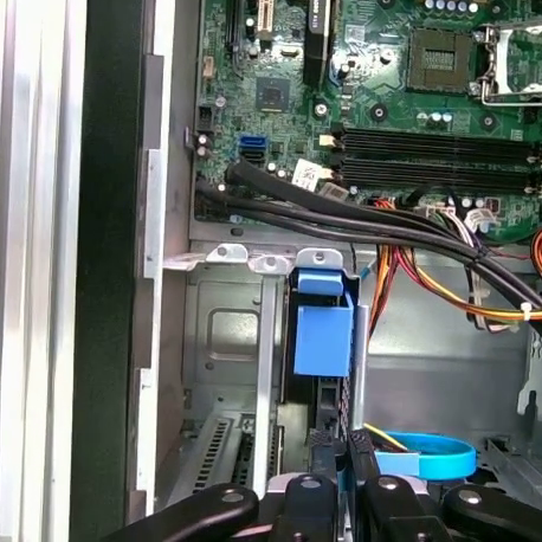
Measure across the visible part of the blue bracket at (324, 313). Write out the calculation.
True span: about 4.0 cm
Endpoints: (322, 375), (327, 270)
Apparent span = sqrt((327 - 322)^2 + (375 - 270)^2) = 105 px
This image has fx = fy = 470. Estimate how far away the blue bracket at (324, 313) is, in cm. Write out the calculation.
Depth = focal length * true span / apparent span = 470 * 4.0 / 105 = 17.9 cm
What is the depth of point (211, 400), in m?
0.33
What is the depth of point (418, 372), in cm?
34.2
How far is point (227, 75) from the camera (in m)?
0.31
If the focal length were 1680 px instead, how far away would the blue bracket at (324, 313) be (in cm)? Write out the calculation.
Depth = focal length * true span / apparent span = 1680 * 4.0 / 105 = 64.0 cm
